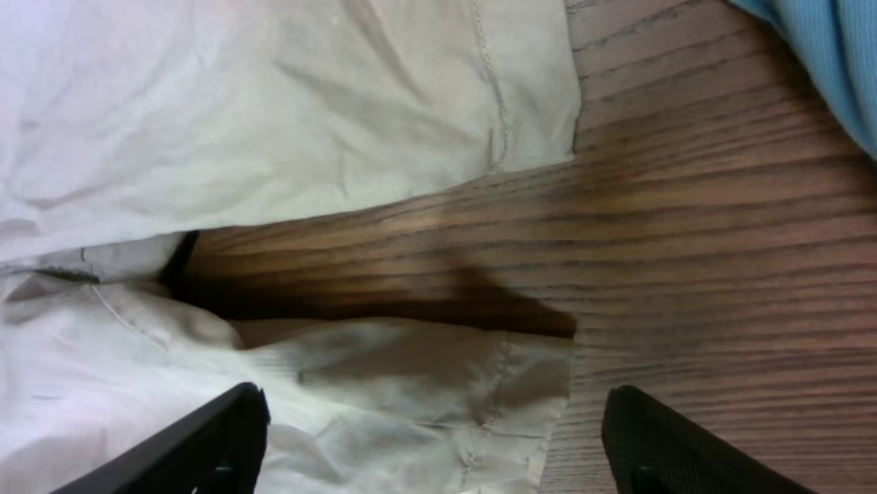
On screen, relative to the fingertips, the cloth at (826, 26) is higher.
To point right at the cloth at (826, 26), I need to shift 99mm right and 75mm up.
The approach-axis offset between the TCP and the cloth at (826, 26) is 53mm.
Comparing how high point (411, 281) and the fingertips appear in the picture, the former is higher.
